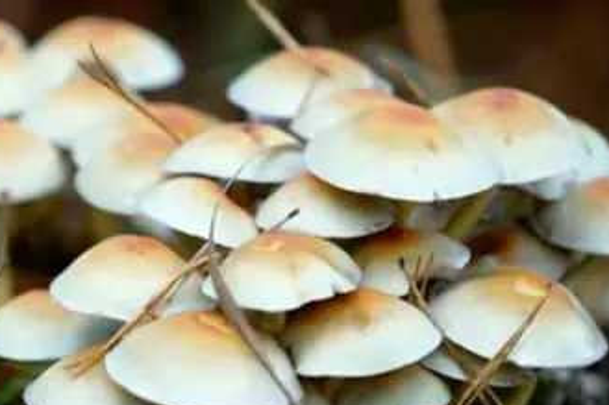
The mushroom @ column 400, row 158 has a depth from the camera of thirty-six centimetres.
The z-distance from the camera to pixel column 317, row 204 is thirty-six centimetres.
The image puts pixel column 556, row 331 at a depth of thirty-six centimetres.
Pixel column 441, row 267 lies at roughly thirty-seven centimetres from the camera.
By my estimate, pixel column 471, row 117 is thirty-nine centimetres from the camera.
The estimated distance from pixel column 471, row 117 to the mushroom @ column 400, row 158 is four centimetres.
